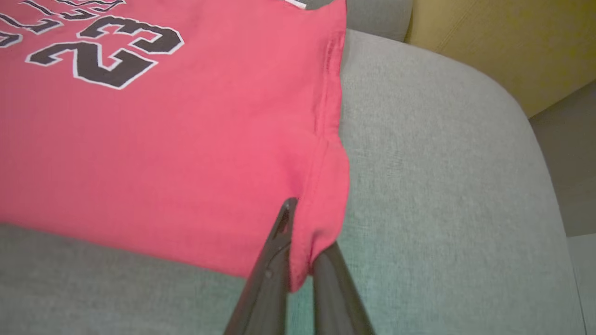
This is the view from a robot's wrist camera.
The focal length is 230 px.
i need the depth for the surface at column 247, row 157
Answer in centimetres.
14 centimetres
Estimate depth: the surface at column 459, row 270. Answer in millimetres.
164 millimetres
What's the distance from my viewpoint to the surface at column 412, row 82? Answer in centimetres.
23 centimetres
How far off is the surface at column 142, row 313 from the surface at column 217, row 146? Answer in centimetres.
10 centimetres
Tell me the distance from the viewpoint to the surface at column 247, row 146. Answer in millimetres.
143 millimetres
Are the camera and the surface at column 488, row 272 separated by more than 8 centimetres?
Yes
